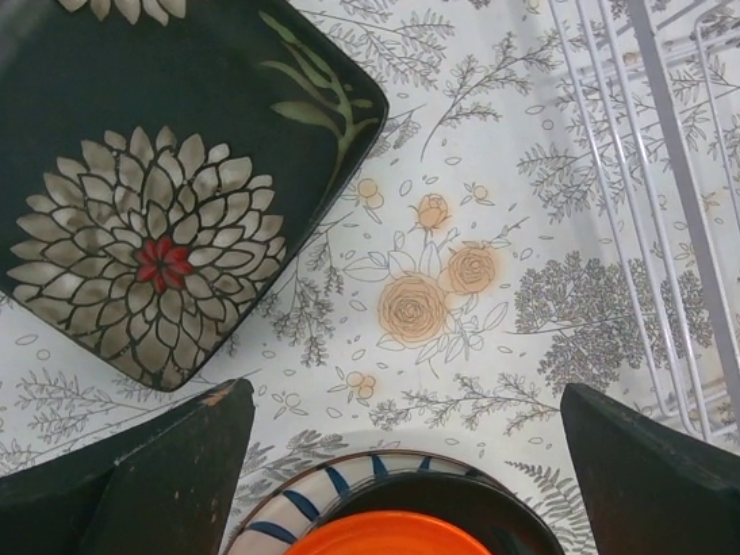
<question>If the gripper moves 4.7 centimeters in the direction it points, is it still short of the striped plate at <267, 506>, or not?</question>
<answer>Nope</answer>
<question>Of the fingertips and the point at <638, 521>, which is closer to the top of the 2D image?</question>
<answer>The fingertips</answer>
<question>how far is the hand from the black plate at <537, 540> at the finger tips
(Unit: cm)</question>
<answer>~16.9 centimeters</answer>
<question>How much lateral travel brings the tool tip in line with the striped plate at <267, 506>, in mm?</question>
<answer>Left 78 millimeters</answer>
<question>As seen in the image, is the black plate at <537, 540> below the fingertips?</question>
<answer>Yep</answer>
